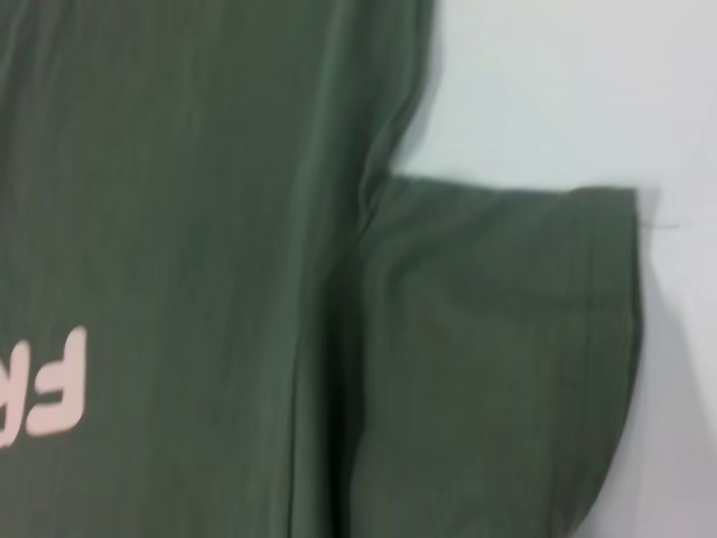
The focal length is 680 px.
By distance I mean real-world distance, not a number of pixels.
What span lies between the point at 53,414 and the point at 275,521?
0.13 meters

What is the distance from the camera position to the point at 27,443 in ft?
1.05

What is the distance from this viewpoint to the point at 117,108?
1.184ft

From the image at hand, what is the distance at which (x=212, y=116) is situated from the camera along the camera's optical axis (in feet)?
1.09

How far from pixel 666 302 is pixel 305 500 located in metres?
0.15

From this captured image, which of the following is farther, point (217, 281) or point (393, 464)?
point (217, 281)

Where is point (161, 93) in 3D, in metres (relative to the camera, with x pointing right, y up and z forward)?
(-0.104, 0.091, 0.350)

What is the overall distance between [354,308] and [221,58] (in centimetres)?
15.4

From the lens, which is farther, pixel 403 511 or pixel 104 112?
pixel 104 112

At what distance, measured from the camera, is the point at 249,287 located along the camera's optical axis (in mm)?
294

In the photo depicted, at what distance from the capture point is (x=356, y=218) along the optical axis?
280 mm

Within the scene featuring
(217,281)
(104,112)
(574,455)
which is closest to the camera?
(574,455)

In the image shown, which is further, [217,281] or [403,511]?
[217,281]

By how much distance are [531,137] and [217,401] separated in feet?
0.54

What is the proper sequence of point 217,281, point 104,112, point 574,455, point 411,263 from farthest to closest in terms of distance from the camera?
1. point 104,112
2. point 217,281
3. point 411,263
4. point 574,455

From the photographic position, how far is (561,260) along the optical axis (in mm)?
243

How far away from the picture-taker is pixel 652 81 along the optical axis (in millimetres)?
248

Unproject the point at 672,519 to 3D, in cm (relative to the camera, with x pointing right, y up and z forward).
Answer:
(9.3, -7.5, 20.8)

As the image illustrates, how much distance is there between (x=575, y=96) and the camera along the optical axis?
0.847ft

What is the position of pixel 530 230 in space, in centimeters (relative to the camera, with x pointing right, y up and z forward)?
(6.1, 1.5, 25.1)

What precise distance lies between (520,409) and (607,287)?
5.1 cm

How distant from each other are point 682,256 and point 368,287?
0.374 ft

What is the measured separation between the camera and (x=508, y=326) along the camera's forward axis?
244 millimetres
